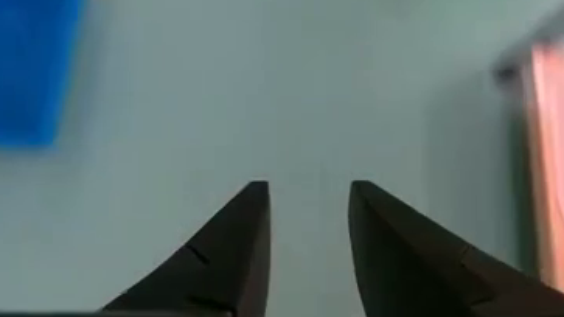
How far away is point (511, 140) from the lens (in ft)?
1.156

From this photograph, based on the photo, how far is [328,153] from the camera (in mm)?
322

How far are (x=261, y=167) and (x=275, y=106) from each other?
0.042 meters

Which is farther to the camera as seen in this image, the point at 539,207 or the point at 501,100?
the point at 501,100

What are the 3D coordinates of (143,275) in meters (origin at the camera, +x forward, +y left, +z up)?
(0.279, 0.075, -0.063)

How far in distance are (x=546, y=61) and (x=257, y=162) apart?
0.648 feet

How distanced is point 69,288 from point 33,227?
0.126 feet

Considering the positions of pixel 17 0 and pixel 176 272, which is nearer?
pixel 176 272

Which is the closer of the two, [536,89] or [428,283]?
[428,283]

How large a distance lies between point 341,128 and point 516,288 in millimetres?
266

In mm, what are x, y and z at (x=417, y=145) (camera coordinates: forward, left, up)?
(336, -89, 9)

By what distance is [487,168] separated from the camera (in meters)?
0.342

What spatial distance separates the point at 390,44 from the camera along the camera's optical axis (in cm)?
35.6

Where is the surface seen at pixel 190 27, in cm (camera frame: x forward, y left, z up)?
(32.9, 6.1, 8.7)

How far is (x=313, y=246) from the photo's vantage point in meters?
0.302

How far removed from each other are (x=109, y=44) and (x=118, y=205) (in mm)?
104

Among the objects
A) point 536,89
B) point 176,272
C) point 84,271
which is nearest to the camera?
point 176,272

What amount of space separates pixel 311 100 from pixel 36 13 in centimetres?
18.4

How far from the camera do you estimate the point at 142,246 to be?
283 millimetres

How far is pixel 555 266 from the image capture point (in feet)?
0.948

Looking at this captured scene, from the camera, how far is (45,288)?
26.7 centimetres

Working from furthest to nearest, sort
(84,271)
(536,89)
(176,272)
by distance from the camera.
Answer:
1. (536,89)
2. (84,271)
3. (176,272)

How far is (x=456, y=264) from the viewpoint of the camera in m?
0.071
